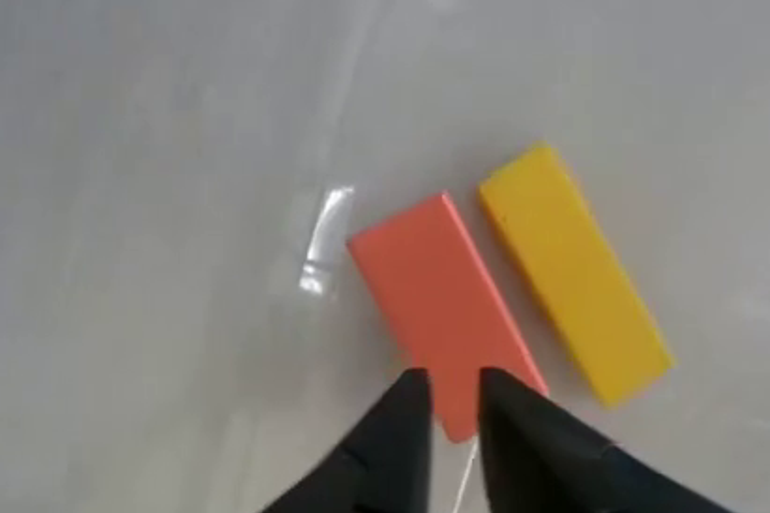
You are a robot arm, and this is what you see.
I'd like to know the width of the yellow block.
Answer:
2.4 cm
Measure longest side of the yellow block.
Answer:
7.3 cm
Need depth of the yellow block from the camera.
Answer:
16.8 cm
